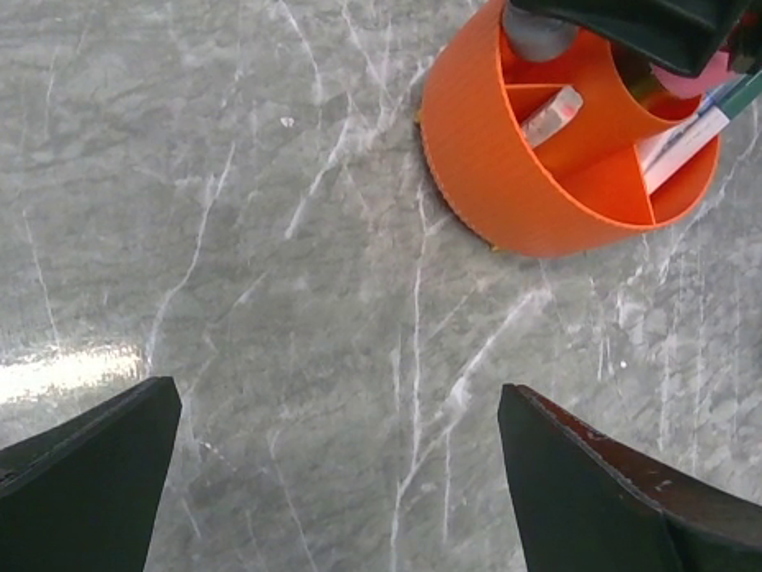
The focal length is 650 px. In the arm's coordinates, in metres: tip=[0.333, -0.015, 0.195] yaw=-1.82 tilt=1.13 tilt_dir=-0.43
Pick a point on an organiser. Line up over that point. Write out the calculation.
Organiser: at (567, 196)
Where the gripper would land: (224, 428)
Gap right in the image ≈ 0.134 m
Gap up in the image ≈ 0.103 m
Image right, in the arm's axes = (cos(yaw), sin(yaw)) = (cos(-1.82), sin(-1.82)) = (-0.247, -0.969)
Image up, in the arm's axes = (-sin(yaw), cos(yaw)) = (0.969, -0.247)
Move = gap right · image right + gap up · image up = 0.134 · (-0.247, -0.969) + 0.103 · (0.969, -0.247) = (0.067, -0.155) m
Target = tip + move = (0.333, -0.015) + (0.067, -0.155) = (0.400, -0.170) m
Length of the move = √(0.067² + (-0.155)²) = 0.169 m
Lined up before moving (within 0.02 m)? 0.169 ≥ 0.02, so no
